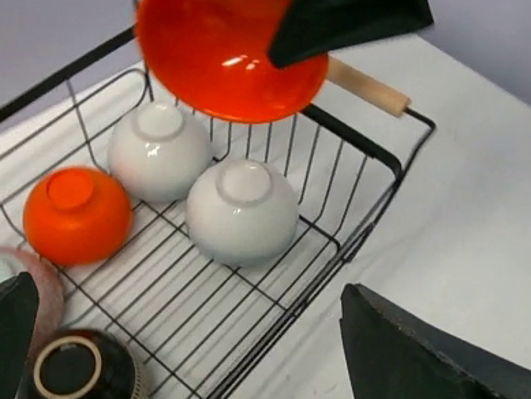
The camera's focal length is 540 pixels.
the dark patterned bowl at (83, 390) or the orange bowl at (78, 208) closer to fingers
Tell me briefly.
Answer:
The dark patterned bowl.
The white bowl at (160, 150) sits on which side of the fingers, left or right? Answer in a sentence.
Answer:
It's left for the white bowl at (160, 150).
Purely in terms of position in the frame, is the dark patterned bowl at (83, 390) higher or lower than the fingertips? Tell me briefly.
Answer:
In the frame, the dark patterned bowl at (83, 390) appears lower than the fingertips.
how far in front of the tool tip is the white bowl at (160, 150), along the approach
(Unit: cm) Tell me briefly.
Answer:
Something like 32.7 cm.
